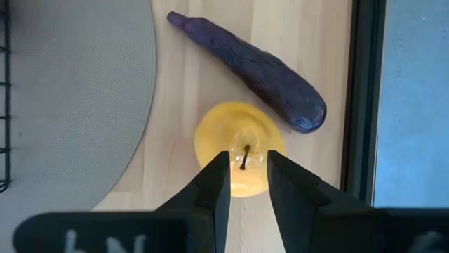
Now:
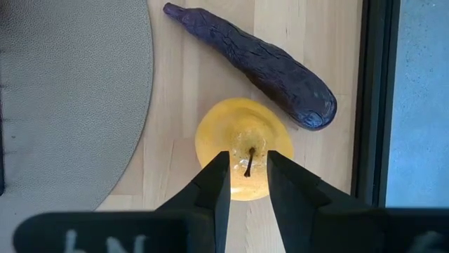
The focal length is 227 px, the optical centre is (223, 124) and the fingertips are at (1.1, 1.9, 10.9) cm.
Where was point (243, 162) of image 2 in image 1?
[238, 158]
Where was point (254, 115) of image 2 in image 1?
[250, 117]
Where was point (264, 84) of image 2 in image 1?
[259, 89]
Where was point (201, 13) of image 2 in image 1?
[203, 22]
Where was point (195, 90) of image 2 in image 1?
[195, 93]
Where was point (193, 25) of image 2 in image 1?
[194, 33]
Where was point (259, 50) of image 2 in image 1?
[255, 57]
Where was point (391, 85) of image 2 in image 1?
[377, 89]
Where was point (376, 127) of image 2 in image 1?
[363, 131]
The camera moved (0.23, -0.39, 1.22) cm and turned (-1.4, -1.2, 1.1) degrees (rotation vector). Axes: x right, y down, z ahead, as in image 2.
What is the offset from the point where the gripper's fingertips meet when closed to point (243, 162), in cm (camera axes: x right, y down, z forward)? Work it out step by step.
Match in image 1: (238, 158)
Lens distortion: small
Corrected for the turn = (238, 158) rotated by (1.4, 1.2, -1.1) degrees = (243, 152)
Disparity in y = 152 - 162 = -10 px
Pixels from centre = 152 - 124 = 28 px
Depth = (focal length × move down - pixels from centre × move ahead) / disparity = (227 × (-0.39) - 28 × 1.22) / (-10) = (-88.53 - 34.16) / (-10) = -122.69 / (-10) = 12.3 cm
Right of the camera = (x - centre x) × depth / focal length = (243 - 223) × 12.3 / 227 = 1.1 cm
Down from the camera = (y - centre y) × depth / focal length = (162 - 124) × 12.3 / 227 = 2.1 cm
Offset = (right, down, depth) - fingertips = (1.1, 2.1, 12.3) - (1.1, 1.9, 10.9) = (0.0, 0.2, 1.4) cm
Between the fingers? maybe
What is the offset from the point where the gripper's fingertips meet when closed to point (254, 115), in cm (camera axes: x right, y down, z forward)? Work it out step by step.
Match in image 1: (250, 117)
Lens distortion: small
Corrected for the turn = (250, 117) rotated by (1.4, 1.2, -1.1) degrees = (255, 111)
Disparity in y = 111 - 115 = -4 px, too small to triangulate
Estimated depth ≈ 14.2 cm
Right of the camera = (x - centre x) × depth / focal length = (254 - 223) × 14.2 / 227 = 1.9 cm
Down from the camera = (y - centre y) × depth / focal length = (115 - 124) × 14.2 / 227 = -0.6 cm
Offset = (right, down, depth) - fingertips = (1.9, -0.6, 14.2) - (1.1, 1.9, 10.9) = (0.8, -2.5, 3.3) cm
Between the fingers? no
